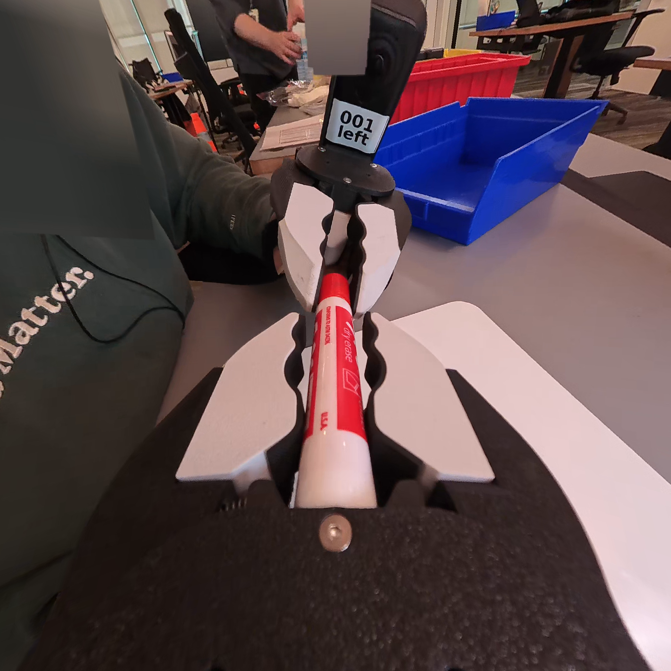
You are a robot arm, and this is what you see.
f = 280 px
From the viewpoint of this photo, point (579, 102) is 40.2cm away.
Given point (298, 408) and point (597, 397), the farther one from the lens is point (597, 397).
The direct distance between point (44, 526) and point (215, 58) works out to 541.2cm.
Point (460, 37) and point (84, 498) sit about 626.6cm from each other.
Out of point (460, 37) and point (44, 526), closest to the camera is point (44, 526).
